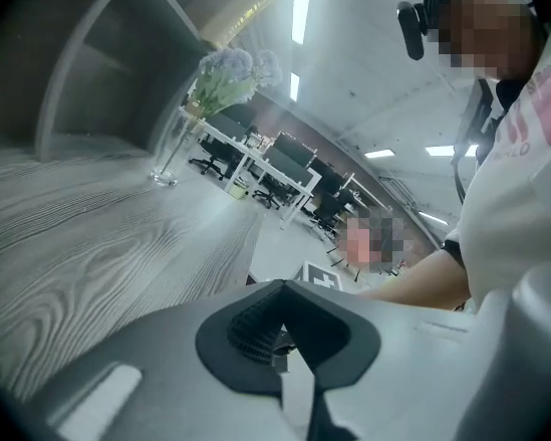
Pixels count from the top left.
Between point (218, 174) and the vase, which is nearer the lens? vase
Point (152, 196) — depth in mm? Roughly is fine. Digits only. 197
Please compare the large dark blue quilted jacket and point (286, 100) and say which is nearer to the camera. Large dark blue quilted jacket not found
